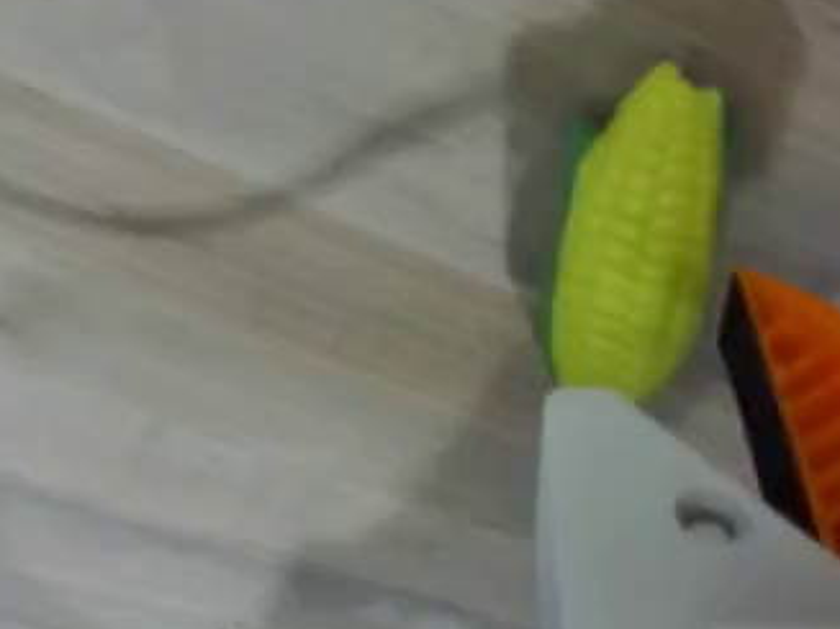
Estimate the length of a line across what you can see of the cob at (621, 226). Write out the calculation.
Physical span: about 3.2 cm
Endpoints: (563, 217), (717, 243)
Span in pixels = sqrt((717 - 563)^2 + (243 - 217)^2) = 156 px
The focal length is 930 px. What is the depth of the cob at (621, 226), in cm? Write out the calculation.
Depth = focal length * physical span / span in pixels = 930 * 3.2 / 156 = 19.1 cm
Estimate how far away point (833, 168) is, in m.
0.205
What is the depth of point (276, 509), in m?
0.271
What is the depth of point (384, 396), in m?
0.246
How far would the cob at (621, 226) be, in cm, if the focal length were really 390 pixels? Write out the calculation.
Depth = focal length * physical span / span in pixels = 390 * 3.2 / 156 = 8.0 cm
